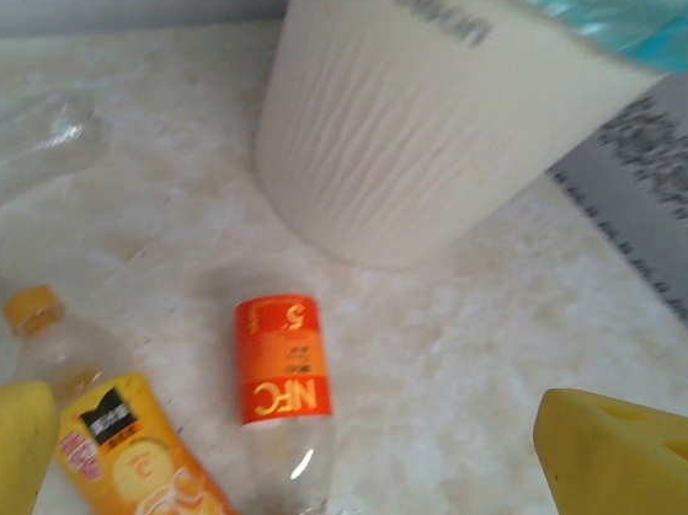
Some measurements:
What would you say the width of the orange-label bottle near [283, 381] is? ~5.2 centimetres
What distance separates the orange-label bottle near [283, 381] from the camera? ~28.5 centimetres
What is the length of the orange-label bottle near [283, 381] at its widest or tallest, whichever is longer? ~7.4 centimetres
